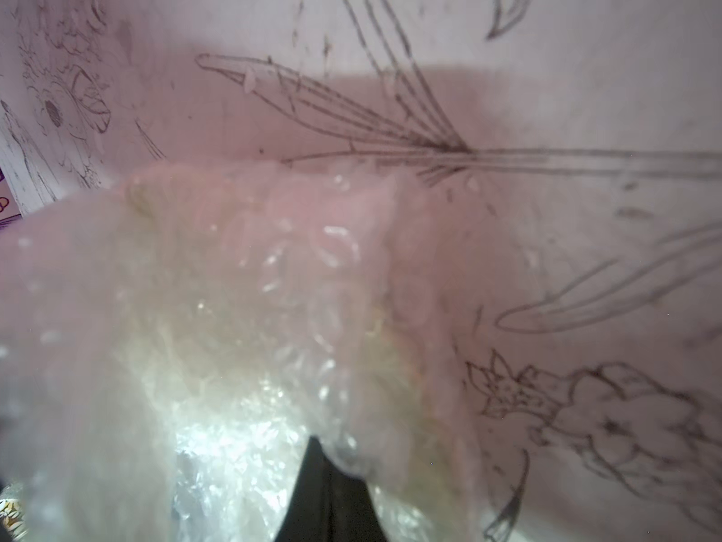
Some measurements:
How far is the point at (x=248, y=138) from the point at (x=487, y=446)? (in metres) 0.099 metres.
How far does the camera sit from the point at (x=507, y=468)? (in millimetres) 78 millimetres.
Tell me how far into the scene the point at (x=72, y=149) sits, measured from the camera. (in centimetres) 17.2 centimetres.
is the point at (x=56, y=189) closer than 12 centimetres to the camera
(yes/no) No.
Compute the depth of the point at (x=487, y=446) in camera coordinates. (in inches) 3.1 inches.
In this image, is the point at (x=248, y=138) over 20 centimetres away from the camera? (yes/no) No.
